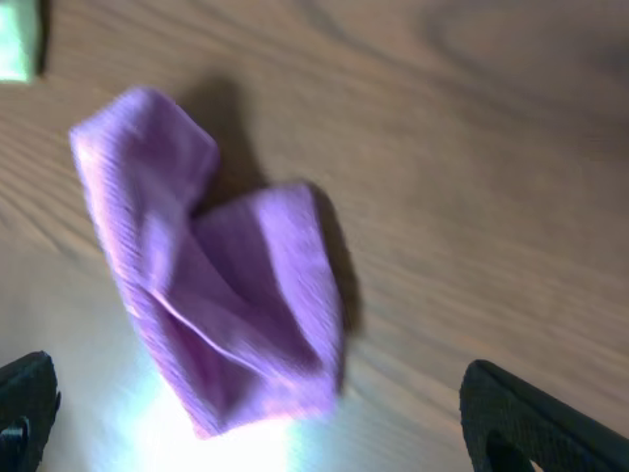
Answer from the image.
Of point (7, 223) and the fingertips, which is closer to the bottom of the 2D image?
The fingertips are closer to the bottom edge than point (7, 223).

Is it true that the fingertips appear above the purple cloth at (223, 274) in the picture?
No.

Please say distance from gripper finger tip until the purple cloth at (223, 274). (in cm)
Distance is 20.5 cm.

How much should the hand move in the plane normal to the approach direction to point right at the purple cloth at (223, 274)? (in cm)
Go 2.4 cm to the left and 7.8 cm down.

